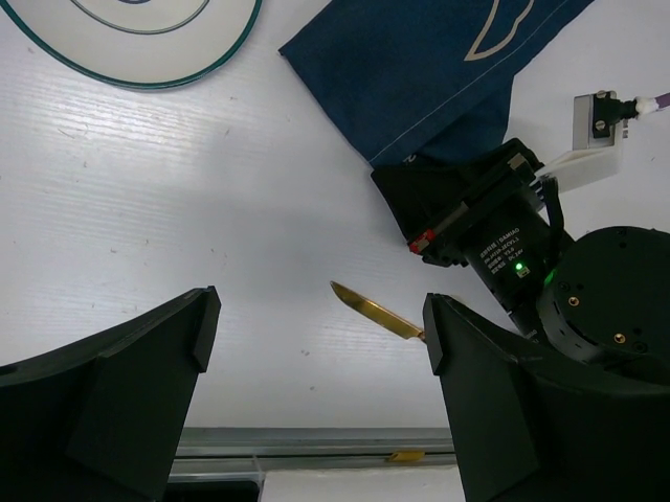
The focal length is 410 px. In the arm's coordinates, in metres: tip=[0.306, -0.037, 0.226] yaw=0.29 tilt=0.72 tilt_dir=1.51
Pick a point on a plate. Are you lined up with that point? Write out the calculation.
Plate: pixel (142, 44)
Going straight down, the gripper lands at: (256, 223)
Gap right in the picture ≈ -0.078 m
Gap up in the picture ≈ 0.135 m
Picture right, in the arm's axes = (cos(yaw), sin(yaw)) = (cos(0.29), sin(0.29)) = (0.958, 0.286)
Picture up, in the arm's axes = (-sin(yaw), cos(yaw)) = (-0.286, 0.958)
Move = gap right · picture right + gap up · picture up = -0.078 · (0.958, 0.286) + 0.135 · (-0.286, 0.958) = (-0.113, 0.107) m
Target = tip + move = (0.306, -0.037) + (-0.113, 0.107) = (0.193, 0.070) m
Length of the move = √((-0.113)² + 0.107²) = 0.156 m
Lined up (within 0.02 m)? 0.156 ≥ 0.02, so no
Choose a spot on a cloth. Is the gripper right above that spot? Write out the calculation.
Cloth: pixel (410, 75)
Going straight down, the gripper lands at: (256, 223)
Gap right in the picture ≈ 0.136 m
Gap up in the picture ≈ 0.125 m
Picture right, in the arm's axes = (cos(yaw), sin(yaw)) = (cos(0.29), sin(0.29)) = (0.958, 0.286)
Picture up, in the arm's axes = (-sin(yaw), cos(yaw)) = (-0.286, 0.958)
Move = gap right · picture right + gap up · picture up = 0.136 · (0.958, 0.286) + 0.125 · (-0.286, 0.958) = (0.095, 0.159) m
Target = tip + move = (0.306, -0.037) + (0.095, 0.159) = (0.401, 0.122) m
Length of the move = √(0.095² + 0.159²) = 0.185 m
Lined up (within 0.02 m)? 0.185 ≥ 0.02, so no
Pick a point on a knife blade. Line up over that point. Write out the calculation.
Knife blade: pixel (363, 305)
Going straight down, the gripper lands at: (256, 223)
Gap right in the picture ≈ 0.100 m
Gap up in the picture ≈ -0.084 m
Picture right, in the arm's axes = (cos(yaw), sin(yaw)) = (cos(0.29), sin(0.29)) = (0.958, 0.286)
Picture up, in the arm's axes = (-sin(yaw), cos(yaw)) = (-0.286, 0.958)
Move = gap right · picture right + gap up · picture up = 0.100 · (0.958, 0.286) + (-0.084) · (-0.286, 0.958) = (0.120, -0.052) m
Target = tip + move = (0.306, -0.037) + (0.120, -0.052) = (0.426, -0.089) m
Length of the move = √(0.120² + (-0.052)²) = 0.131 m
Lined up before moving (within 0.02 m)? 0.131 ≥ 0.02, so no
